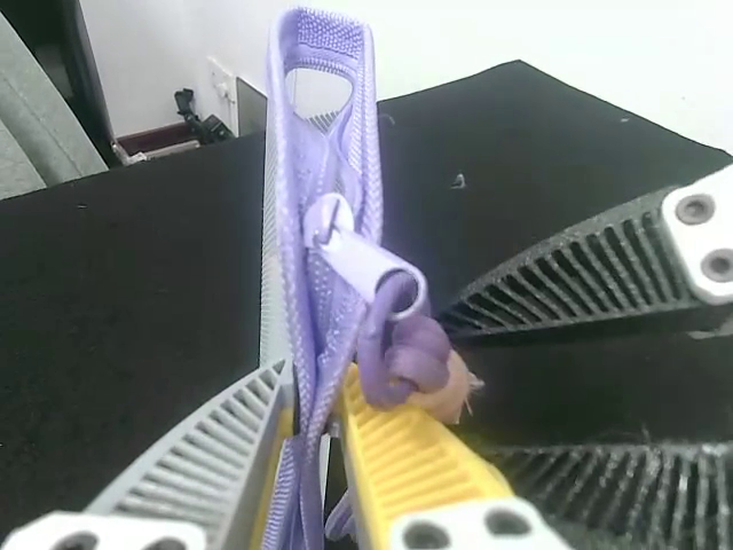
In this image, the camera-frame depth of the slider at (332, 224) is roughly 0.11 meters.
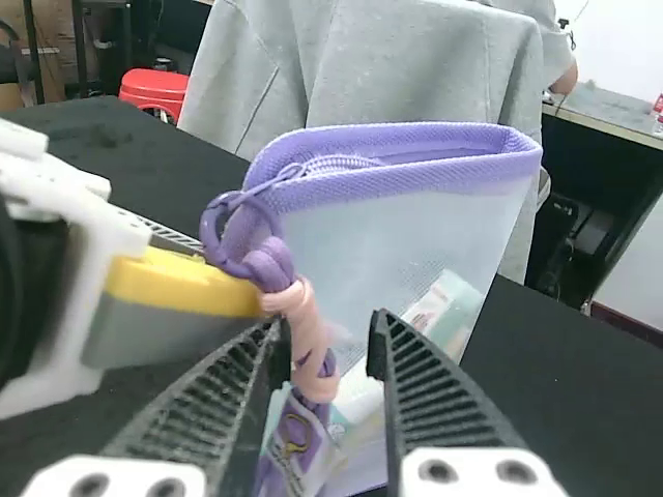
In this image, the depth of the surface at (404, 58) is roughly 0.58 meters.
